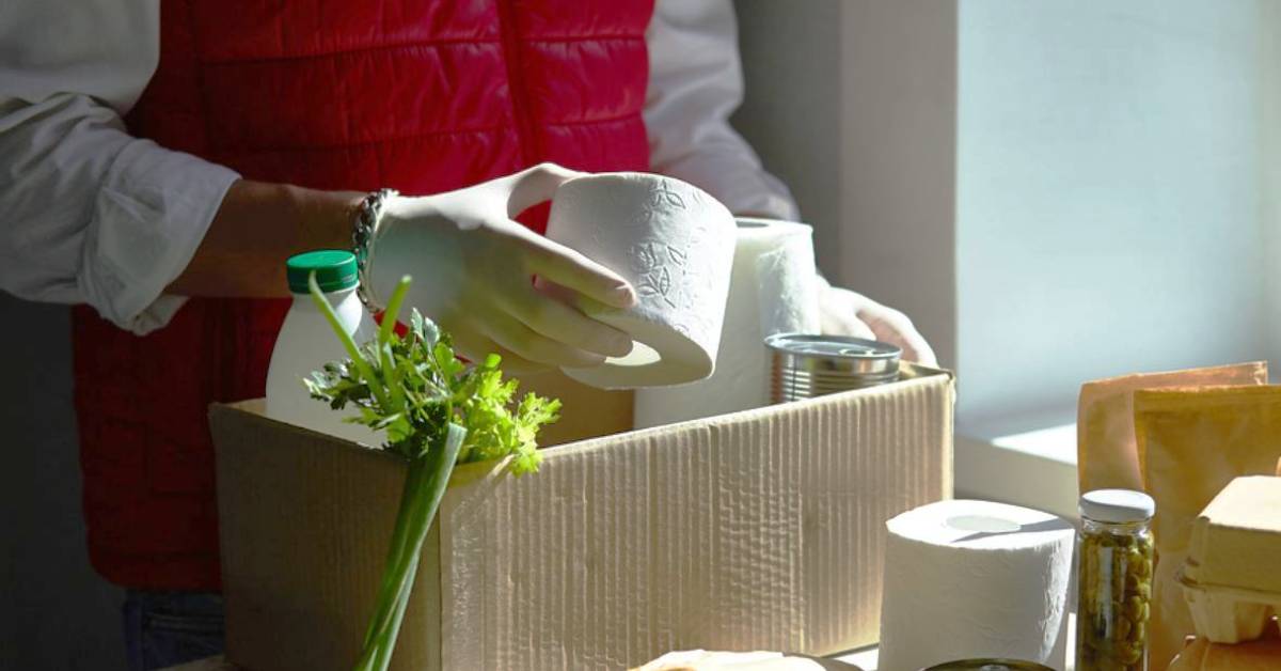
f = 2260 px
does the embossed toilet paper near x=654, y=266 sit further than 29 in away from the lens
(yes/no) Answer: yes
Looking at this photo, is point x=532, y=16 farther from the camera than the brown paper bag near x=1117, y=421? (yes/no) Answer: yes
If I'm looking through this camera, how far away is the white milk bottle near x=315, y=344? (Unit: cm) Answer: I'd estimate 114.3 cm.
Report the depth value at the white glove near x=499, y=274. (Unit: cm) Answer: Maybe 118.8 cm.
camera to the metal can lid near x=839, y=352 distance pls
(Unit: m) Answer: Around 1.253 m.
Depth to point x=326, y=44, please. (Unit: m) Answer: Looks like 1.425 m.
